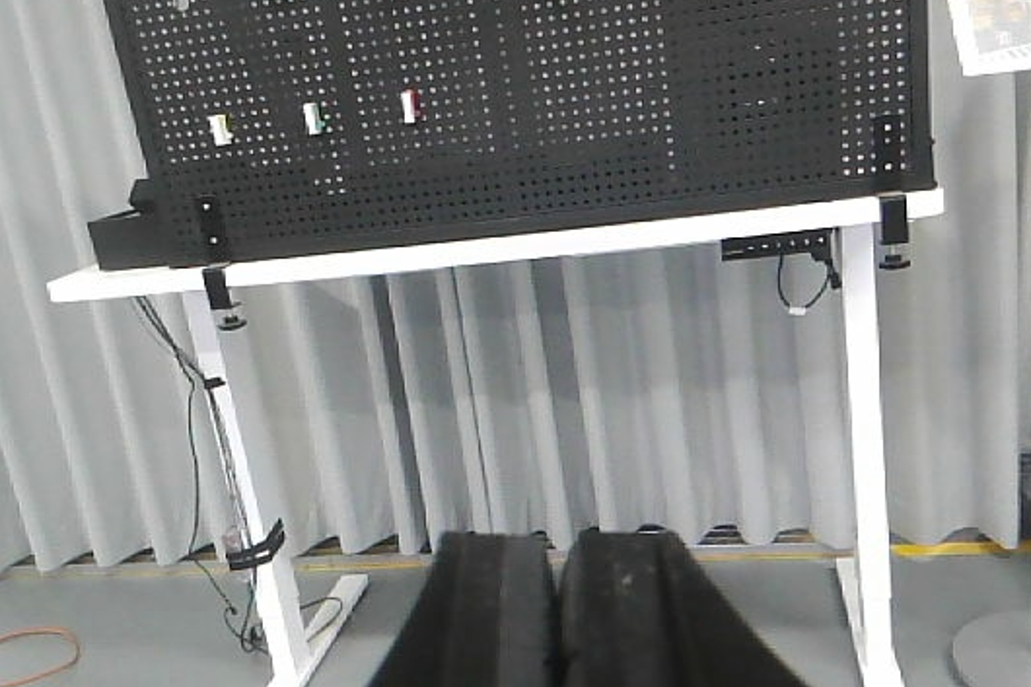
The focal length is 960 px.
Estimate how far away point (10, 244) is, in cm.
209.7
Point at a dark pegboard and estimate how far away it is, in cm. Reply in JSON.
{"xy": [738, 74], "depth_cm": 114.1}
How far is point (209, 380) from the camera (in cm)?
161.4
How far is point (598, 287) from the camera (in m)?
1.922
